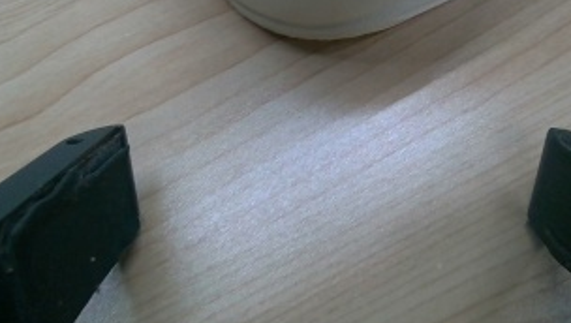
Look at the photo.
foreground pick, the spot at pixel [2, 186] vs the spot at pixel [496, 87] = spot at pixel [2, 186]
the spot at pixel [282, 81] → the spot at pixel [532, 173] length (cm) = 7.2
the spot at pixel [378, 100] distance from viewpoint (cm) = 11.3
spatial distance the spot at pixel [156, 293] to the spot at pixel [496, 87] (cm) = 10.6
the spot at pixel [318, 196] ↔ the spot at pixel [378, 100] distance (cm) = 3.3
